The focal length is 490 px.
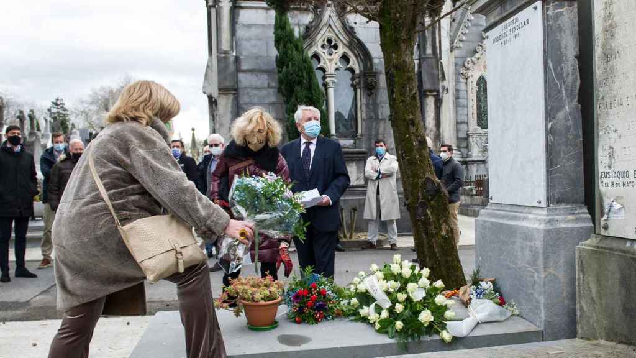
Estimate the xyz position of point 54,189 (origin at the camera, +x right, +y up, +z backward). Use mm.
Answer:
(-4196, -173, -7895)

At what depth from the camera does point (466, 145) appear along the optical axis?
22.0 m

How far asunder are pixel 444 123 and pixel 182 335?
10.3 meters

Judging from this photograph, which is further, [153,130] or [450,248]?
[450,248]

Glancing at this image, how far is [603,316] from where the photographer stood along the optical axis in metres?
3.26

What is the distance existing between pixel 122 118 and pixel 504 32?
3.07 m

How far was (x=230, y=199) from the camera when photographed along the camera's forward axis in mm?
3701

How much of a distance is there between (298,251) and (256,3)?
7800 mm

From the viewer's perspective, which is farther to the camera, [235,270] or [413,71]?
[413,71]

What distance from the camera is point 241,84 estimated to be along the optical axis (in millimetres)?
11062

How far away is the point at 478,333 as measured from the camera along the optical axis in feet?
11.6

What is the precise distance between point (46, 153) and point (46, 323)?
4.67 meters

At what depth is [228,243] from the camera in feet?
11.4

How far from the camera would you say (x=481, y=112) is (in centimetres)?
2236

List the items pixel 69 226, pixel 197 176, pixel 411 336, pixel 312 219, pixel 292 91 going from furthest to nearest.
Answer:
pixel 292 91 → pixel 197 176 → pixel 312 219 → pixel 411 336 → pixel 69 226

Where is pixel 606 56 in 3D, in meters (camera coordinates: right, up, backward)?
(1.96, 0.83, -3.36)

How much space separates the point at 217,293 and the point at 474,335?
367cm

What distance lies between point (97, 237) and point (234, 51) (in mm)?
8822

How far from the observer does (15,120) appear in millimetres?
53781

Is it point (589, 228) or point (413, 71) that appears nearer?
point (589, 228)

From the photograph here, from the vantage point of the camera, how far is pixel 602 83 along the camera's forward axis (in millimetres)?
3404

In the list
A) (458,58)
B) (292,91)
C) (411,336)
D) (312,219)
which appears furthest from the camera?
(458,58)

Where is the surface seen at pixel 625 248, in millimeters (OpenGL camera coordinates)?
(1981, -446, -3186)
